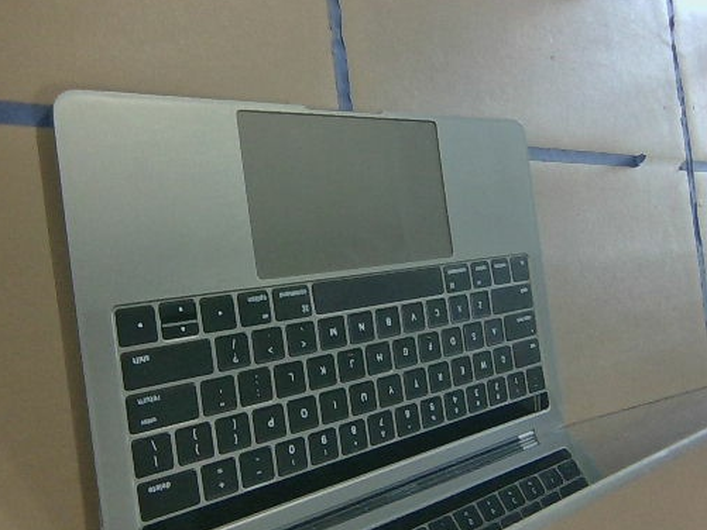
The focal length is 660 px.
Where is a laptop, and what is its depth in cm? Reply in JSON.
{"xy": [321, 378], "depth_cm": 33.9}
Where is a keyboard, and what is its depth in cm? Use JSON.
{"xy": [271, 395], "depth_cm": 32.1}
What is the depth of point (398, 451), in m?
0.365
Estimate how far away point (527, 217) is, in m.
0.452
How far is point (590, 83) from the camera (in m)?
0.529
